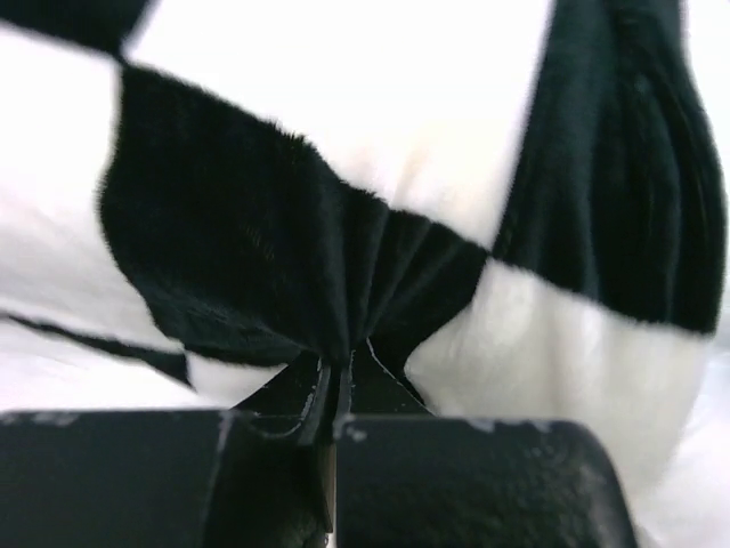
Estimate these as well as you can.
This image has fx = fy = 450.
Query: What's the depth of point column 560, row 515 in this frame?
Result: around 2.9 cm
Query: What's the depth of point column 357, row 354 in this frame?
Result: around 11.0 cm
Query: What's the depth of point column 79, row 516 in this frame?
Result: around 2.9 cm
